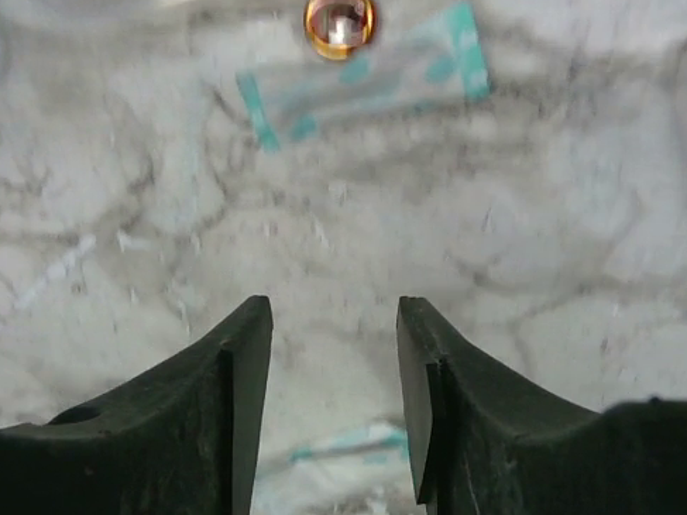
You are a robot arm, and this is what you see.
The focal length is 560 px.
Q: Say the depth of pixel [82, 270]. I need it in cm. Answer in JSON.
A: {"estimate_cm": 25.6}
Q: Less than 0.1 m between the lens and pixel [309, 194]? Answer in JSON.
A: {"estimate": false}
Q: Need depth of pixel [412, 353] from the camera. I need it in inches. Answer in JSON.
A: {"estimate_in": 4.7}
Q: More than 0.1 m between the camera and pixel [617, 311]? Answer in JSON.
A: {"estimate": true}
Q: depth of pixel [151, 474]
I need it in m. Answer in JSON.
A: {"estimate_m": 0.063}
